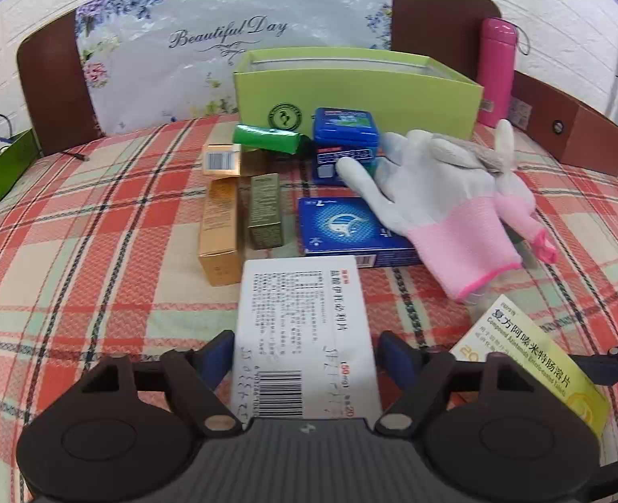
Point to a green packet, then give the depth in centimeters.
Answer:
(267,138), 24.2 centimeters

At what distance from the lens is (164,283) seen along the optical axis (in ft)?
0.609

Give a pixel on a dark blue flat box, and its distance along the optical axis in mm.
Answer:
(343,232), 193 mm

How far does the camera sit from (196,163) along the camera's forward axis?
29.1 cm

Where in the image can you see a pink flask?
(496, 72)

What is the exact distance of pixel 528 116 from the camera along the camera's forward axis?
384 millimetres

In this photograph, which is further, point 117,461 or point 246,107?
point 246,107

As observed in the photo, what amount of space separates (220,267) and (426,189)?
0.152m

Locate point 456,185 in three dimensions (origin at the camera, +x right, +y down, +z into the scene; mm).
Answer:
(102, -47, 185)

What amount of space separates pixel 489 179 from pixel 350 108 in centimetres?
16.9

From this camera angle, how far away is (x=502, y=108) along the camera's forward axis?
0.379m

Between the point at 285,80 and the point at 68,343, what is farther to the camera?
the point at 285,80

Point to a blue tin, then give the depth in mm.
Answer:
(345,132), 225 mm

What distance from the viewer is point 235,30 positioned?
0.330 metres

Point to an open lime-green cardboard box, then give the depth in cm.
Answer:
(351, 98), 27.8 cm

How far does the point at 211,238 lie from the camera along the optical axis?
176 mm

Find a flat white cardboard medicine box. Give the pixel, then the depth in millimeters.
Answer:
[303,332], 134 millimeters

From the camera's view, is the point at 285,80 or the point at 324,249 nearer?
the point at 324,249

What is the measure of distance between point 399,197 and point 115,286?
0.218 meters

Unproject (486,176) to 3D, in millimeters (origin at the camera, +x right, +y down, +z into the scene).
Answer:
(126, -55, 180)

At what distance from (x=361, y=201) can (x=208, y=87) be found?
337 millimetres

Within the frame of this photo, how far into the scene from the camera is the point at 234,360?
0.407 feet

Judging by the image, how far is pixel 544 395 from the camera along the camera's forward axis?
5.3 centimetres
